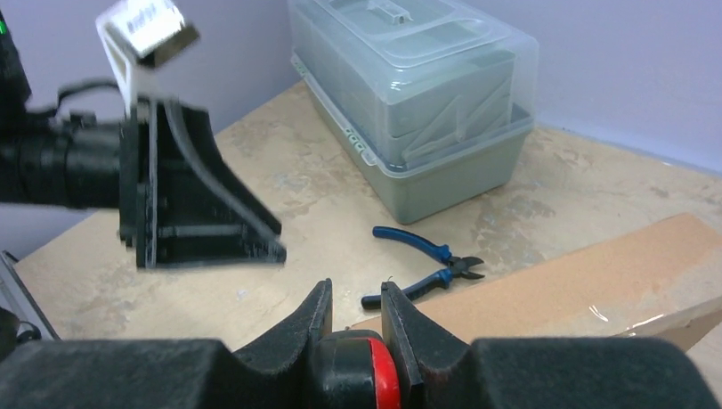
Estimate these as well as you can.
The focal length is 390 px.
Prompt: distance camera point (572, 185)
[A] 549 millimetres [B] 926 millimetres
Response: [A]

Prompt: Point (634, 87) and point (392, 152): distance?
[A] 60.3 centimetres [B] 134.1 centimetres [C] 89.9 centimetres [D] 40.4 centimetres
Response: [D]

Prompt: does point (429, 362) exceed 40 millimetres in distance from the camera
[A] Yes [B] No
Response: [A]

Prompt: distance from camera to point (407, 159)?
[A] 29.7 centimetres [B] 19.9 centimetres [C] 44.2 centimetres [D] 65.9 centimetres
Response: [C]

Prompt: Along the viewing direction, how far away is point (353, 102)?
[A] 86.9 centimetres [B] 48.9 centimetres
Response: [B]

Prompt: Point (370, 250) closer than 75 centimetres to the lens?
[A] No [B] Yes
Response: [B]

